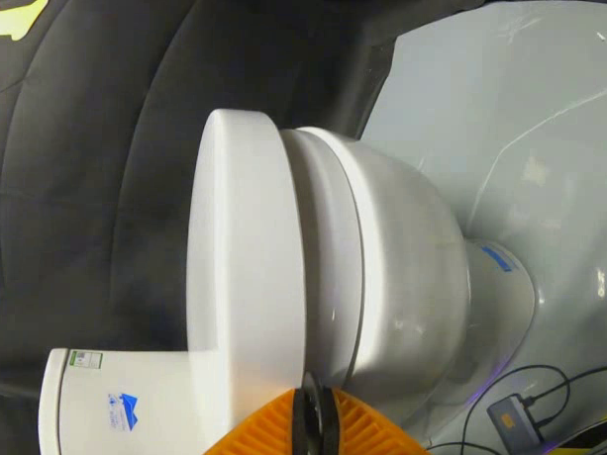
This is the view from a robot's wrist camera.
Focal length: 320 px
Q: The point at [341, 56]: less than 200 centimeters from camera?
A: Yes.
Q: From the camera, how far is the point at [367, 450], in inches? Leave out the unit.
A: 3.0
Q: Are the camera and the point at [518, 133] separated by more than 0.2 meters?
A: Yes.
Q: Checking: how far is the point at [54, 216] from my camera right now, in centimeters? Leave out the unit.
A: 66.9
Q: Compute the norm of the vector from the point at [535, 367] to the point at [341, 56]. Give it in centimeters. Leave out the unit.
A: 88.6
